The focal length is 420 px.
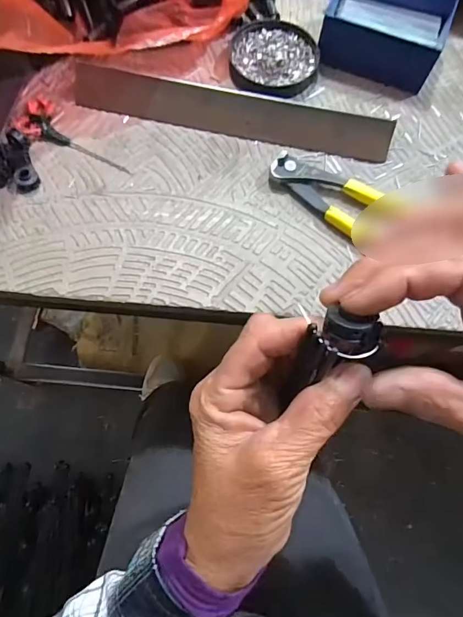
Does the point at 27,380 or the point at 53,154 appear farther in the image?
the point at 27,380

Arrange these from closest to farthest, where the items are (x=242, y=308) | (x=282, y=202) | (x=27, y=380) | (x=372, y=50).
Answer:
(x=242, y=308) < (x=282, y=202) < (x=372, y=50) < (x=27, y=380)

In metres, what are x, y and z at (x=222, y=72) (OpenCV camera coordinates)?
(-0.009, -0.231, 0.407)

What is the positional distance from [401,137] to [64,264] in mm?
320

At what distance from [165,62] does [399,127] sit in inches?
9.20

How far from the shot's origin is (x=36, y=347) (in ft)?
3.684

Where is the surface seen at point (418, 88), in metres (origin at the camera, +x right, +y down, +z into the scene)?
(0.181, -0.212, 0.402)

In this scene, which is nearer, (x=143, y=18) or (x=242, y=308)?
(x=242, y=308)

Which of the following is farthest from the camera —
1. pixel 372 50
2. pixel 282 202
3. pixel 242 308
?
pixel 372 50

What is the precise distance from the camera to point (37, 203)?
0.345 m

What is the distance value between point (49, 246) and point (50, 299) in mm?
44

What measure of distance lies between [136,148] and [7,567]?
2.867 feet

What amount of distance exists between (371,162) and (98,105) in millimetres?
254

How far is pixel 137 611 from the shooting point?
187 mm

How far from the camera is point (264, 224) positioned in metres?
0.346

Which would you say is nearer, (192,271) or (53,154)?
(192,271)

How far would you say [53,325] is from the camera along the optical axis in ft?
3.744

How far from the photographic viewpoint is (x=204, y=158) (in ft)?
1.206

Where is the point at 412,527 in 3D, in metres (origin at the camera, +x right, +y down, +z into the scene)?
(0.436, 0.527, 1.000)

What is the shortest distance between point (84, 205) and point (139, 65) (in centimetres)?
15.8

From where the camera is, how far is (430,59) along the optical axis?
0.381m

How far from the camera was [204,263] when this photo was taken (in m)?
0.331

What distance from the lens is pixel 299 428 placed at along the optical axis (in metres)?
0.168
